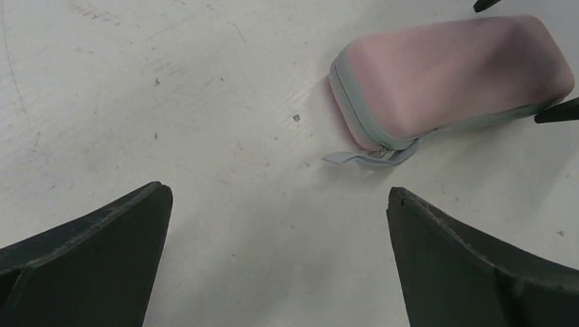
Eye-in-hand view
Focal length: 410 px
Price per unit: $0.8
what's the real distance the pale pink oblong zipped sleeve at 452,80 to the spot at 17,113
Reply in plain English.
Estimated: 239 millimeters.
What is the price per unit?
$0.8 per unit
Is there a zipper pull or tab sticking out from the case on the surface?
Yes, a grey tab sticks out from the corner of the case.
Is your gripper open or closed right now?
It is open.
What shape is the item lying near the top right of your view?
It is oblong, roughly a rectangle with rounded corners.
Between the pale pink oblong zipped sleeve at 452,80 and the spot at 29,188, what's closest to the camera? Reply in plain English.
The spot at 29,188 is closer.
